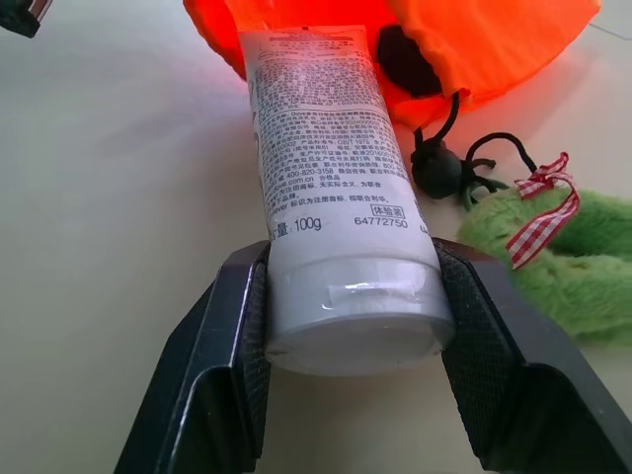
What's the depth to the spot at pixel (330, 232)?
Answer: approximately 3.2 inches
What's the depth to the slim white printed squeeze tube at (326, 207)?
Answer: approximately 3.4 inches
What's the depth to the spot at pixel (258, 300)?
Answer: approximately 3.0 inches
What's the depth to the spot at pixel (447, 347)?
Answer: approximately 3.2 inches
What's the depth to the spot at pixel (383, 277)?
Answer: approximately 2.9 inches
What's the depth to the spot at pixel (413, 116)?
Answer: approximately 6.1 inches
